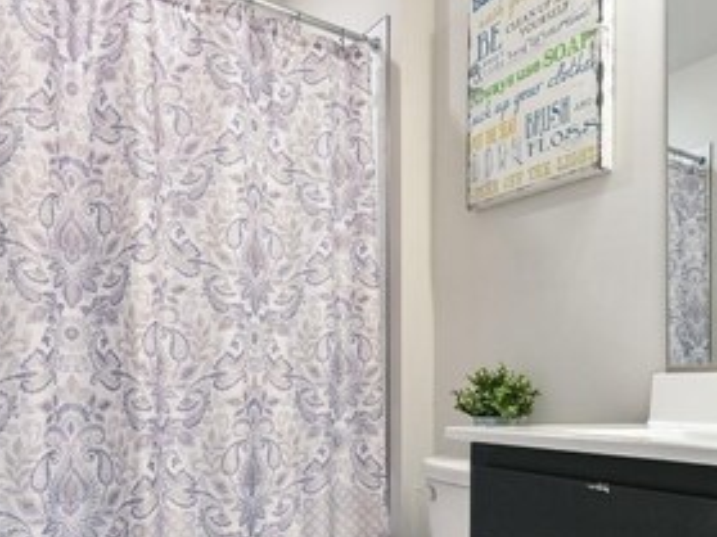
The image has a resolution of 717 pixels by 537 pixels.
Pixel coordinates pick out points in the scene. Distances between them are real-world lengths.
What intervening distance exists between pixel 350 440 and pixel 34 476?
79 cm

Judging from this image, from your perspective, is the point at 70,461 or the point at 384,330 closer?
the point at 70,461

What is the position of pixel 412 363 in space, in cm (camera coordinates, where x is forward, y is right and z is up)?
(196, 16, -29)

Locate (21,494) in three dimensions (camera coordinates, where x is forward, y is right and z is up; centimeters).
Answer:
(146, -72, -50)

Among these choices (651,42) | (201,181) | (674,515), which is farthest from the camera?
(201,181)

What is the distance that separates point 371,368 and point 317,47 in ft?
2.99

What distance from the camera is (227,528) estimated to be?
167 centimetres

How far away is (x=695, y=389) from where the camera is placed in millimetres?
1227

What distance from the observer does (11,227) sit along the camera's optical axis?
156 centimetres

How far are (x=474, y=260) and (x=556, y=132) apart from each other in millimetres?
418

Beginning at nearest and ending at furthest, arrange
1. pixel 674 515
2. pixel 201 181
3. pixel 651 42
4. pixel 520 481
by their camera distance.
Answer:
pixel 674 515 < pixel 520 481 < pixel 651 42 < pixel 201 181

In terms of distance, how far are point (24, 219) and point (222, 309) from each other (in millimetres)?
470

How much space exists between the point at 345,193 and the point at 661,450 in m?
1.37

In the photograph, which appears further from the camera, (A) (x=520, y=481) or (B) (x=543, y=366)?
(B) (x=543, y=366)

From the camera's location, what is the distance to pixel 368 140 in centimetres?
209

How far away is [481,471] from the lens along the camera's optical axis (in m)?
1.06

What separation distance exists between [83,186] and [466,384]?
1.06 meters

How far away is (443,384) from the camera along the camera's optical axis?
6.35 feet

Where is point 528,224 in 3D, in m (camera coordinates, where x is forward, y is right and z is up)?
(1.70, 0.43, 0.09)

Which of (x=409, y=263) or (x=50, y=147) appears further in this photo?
(x=409, y=263)

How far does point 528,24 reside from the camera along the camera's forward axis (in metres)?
1.72

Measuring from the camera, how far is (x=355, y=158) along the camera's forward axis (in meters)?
2.05

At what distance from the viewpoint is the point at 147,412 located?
1608 millimetres
